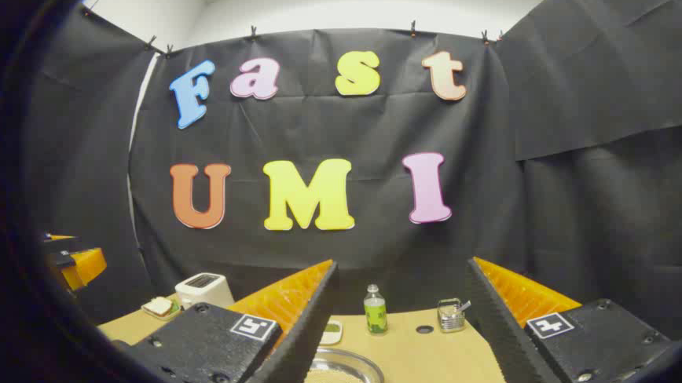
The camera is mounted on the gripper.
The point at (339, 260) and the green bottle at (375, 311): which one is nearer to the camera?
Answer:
The green bottle at (375, 311)
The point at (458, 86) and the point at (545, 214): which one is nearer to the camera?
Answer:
The point at (545, 214)
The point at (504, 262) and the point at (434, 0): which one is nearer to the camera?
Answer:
The point at (504, 262)
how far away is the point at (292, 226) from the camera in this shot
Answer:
1009 mm
